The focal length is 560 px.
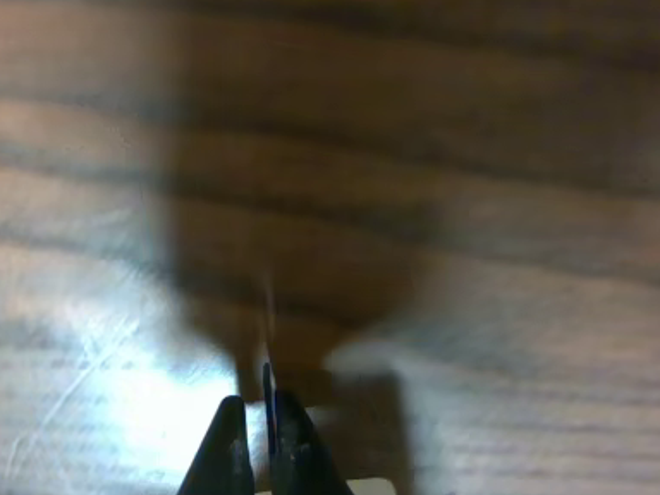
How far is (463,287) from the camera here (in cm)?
9.8

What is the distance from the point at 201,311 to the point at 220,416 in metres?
0.020

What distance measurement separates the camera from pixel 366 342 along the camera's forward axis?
0.101 metres

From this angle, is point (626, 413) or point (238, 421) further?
point (626, 413)

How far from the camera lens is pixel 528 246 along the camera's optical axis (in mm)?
96

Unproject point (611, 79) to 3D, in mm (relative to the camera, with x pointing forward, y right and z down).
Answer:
(88, 41, -25)

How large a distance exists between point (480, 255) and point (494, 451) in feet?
0.128

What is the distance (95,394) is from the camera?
0.335 feet

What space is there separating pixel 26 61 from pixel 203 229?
3.9 cm

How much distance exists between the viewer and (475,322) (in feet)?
0.329

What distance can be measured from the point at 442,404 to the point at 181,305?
5.0 cm

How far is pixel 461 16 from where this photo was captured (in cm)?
8.4

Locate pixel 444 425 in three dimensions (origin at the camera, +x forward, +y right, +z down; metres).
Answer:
(0.107, 0.021, 0.033)

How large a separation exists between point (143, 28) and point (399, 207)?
0.161 ft

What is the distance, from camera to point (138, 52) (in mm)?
83

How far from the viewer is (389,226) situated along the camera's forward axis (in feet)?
0.308

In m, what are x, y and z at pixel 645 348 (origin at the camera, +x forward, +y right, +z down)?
(0.103, 0.053, 0.017)

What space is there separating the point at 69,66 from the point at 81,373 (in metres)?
0.056

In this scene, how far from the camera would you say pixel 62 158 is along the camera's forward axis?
0.087 meters
